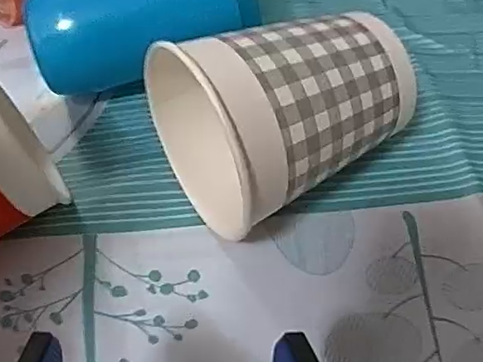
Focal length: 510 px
- After trading the spots of the grey checked paper cup near (259, 114) and the blue plastic cup near (93, 20), which way would the blue plastic cup near (93, 20) have moved in the picture, right or left?
- right
- To tow the blue plastic cup near (93, 20) over to the grey checked paper cup near (259, 114), which way should the robot drag it, left or right?
- right
- Treating the image as a 2D array with row 0 at the bottom, is the grey checked paper cup near (259, 114) in a lower-numbered row than the blue plastic cup near (93, 20)?
- yes
- Reading the photo as a north-up map, which of the blue plastic cup near (93, 20) or the grey checked paper cup near (259, 114) would you reach first when walking in from its northern edge?
- the blue plastic cup
